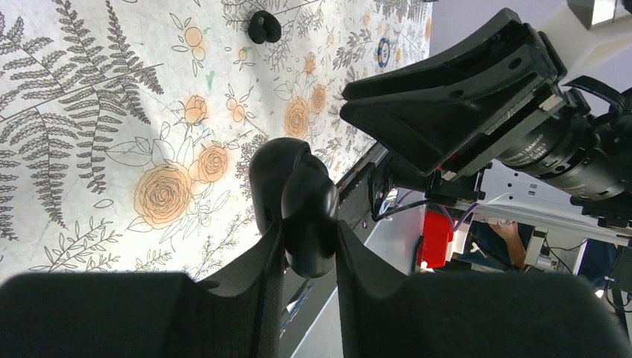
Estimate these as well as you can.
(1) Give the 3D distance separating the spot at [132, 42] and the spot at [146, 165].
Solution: Around 6.6 centimeters
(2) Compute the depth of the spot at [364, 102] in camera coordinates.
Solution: Around 22.3 centimeters
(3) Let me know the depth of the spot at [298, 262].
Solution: Around 13.9 centimeters
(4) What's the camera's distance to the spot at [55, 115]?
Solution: Around 14.3 centimeters
